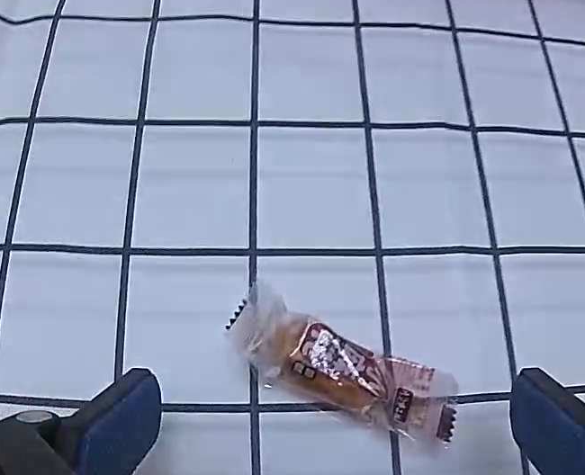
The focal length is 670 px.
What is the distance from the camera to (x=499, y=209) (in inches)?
8.29

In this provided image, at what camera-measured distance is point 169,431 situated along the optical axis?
17.3 cm

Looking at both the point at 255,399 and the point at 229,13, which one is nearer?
the point at 255,399

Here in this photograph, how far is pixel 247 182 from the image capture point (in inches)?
8.22

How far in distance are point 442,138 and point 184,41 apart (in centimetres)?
9.7

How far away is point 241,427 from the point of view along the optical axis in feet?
0.575

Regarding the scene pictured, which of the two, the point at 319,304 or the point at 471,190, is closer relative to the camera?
the point at 319,304

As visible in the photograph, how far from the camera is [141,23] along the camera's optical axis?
9.23 inches

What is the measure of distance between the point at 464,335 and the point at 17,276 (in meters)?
0.133

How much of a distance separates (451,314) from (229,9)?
0.137 metres

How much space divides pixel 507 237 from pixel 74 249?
13.4 cm

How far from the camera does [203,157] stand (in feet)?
0.693

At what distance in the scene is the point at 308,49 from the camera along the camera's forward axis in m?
0.234

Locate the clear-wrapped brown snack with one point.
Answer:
(340,371)

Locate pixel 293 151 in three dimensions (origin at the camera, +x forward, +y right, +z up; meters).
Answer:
(0.214, 0.000, 0.027)

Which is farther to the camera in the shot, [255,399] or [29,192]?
[29,192]

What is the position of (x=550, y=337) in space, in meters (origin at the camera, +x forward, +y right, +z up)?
(0.192, 0.077, -0.031)

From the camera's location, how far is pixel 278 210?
205 millimetres
